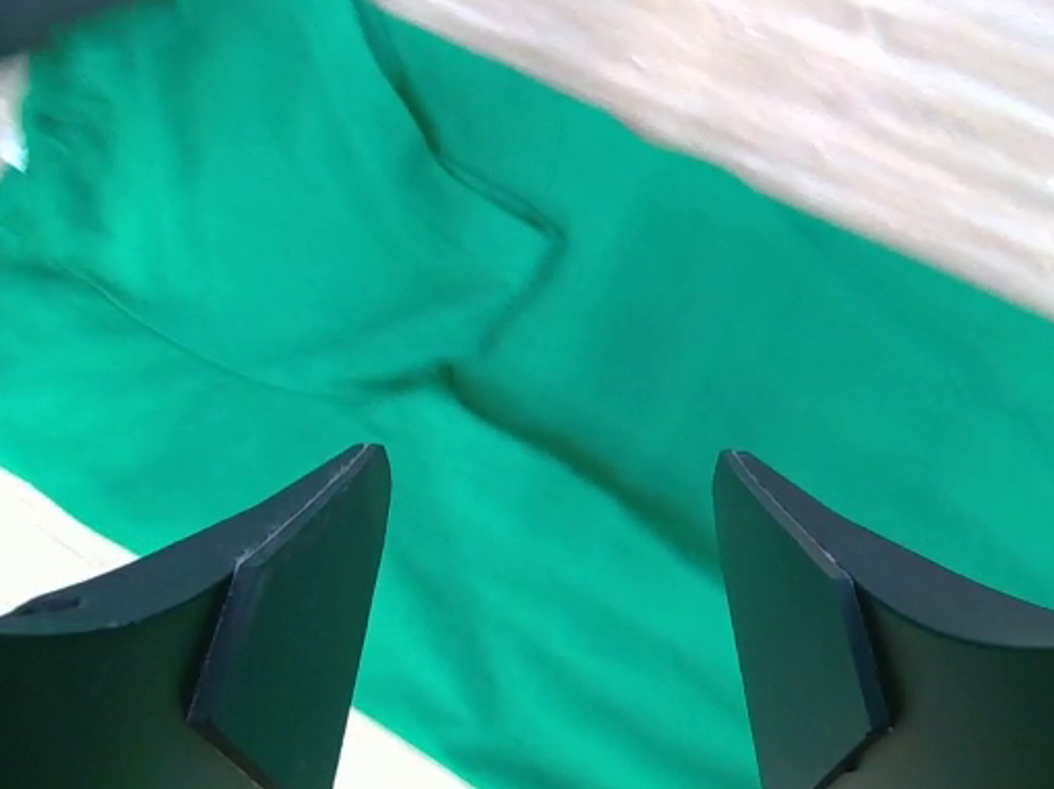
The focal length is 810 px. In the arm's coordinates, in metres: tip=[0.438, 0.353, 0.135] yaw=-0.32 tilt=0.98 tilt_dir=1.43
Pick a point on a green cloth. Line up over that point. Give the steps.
Green cloth: at (298, 230)
Where the gripper would land: (641, 461)
Gap right in the picture ≈ -0.121 m
Gap up in the picture ≈ 0.080 m
Picture right, in the arm's axes = (cos(yaw), sin(yaw)) = (cos(-0.32), sin(-0.32)) = (0.949, -0.315)
Picture up, in the arm's axes = (-sin(yaw), cos(yaw)) = (0.315, 0.949)
Move = gap right × picture right + gap up × picture up = -0.121 × (0.949, -0.315) + 0.080 × (0.315, 0.949) = (-0.090, 0.114) m
Goal = tip + move = (0.438, 0.353) + (-0.090, 0.114) = (0.348, 0.467) m
Distance to move = √((-0.090)² + 0.114²) = 0.145 m
Lined up to begin with (within 0.02 m)? 0.145 ≥ 0.02, so no
